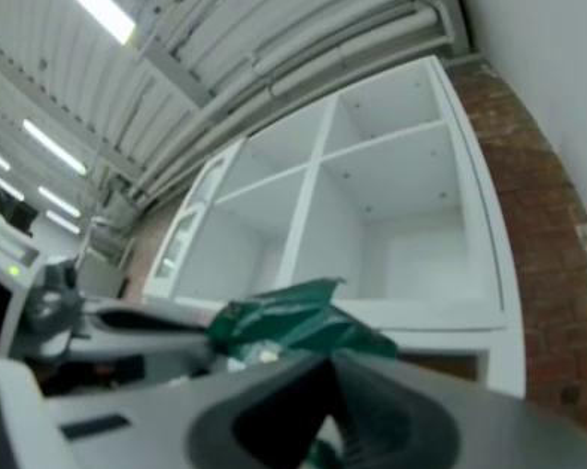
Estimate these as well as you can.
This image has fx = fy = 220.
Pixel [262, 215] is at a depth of 70 cm.
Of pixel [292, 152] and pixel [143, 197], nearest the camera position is pixel [292, 152].
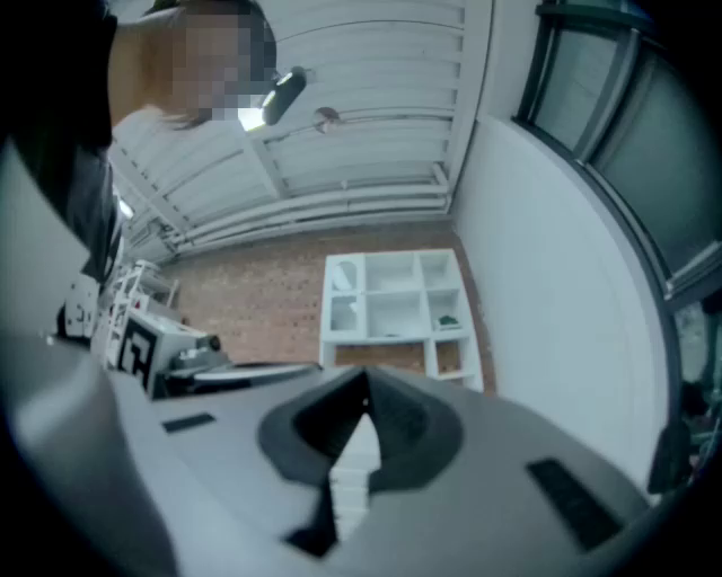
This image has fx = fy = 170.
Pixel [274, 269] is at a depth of 174 cm.
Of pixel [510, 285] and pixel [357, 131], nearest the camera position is pixel [510, 285].
